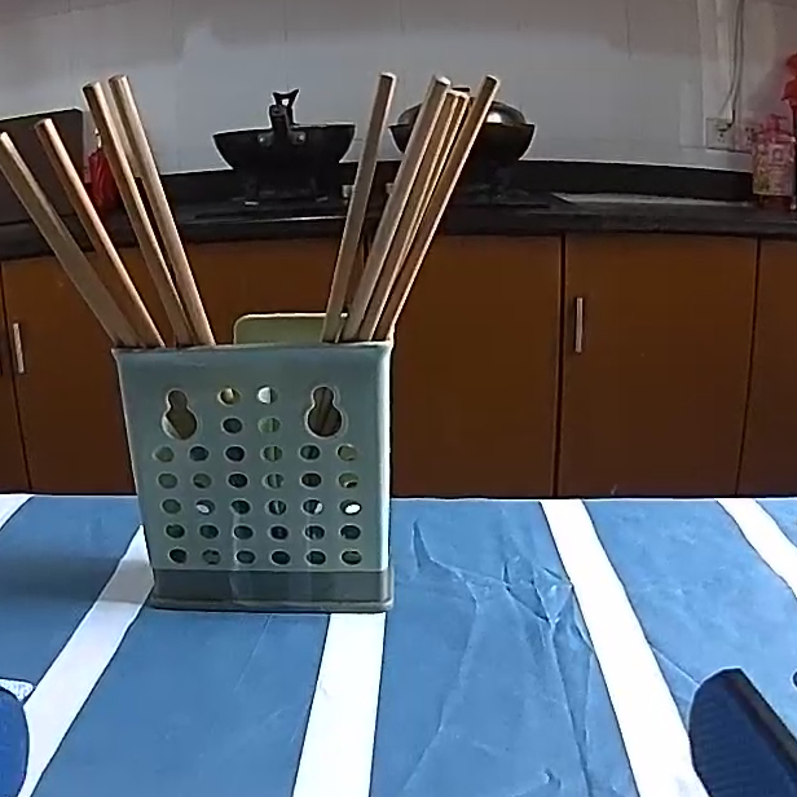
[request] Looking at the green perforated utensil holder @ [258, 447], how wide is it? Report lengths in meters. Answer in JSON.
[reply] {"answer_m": 0.128}
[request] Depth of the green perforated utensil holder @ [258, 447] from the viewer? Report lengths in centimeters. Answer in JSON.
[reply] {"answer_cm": 38.3}
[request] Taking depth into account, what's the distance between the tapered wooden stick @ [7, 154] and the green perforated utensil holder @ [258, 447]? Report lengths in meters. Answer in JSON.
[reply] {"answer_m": 0.180}
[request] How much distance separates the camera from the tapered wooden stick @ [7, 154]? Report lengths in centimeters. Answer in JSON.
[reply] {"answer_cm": 30.1}
